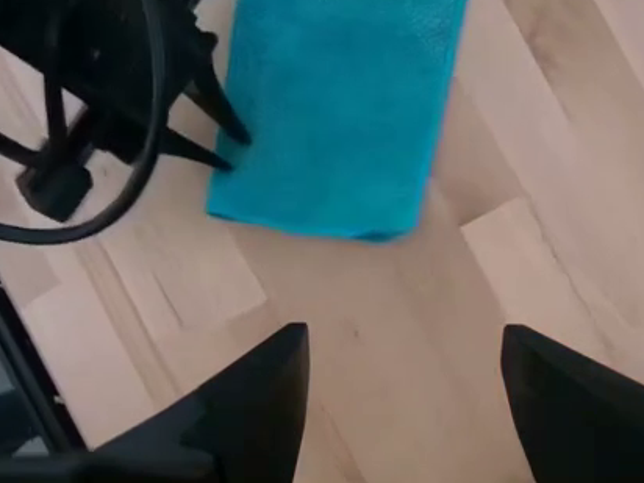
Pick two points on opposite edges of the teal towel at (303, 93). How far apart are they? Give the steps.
True span: about 14.9 cm
Endpoints: (227, 82), (440, 114)
Apparent span = sqrt((440 - 227)^2 + (114 - 82)^2) = 215 px
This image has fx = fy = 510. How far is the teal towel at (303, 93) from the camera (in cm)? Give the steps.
Distance from the camera = focal length * true span / apparent span = 510 * 14.9 / 215 = 35.3 cm
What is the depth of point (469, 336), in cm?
34.1
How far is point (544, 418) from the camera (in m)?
0.088
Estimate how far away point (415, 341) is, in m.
0.347
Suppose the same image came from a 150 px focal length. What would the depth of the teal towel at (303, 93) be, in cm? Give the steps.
Distance from the camera = focal length * true span / apparent span = 150 * 14.9 / 215 = 10.4 cm
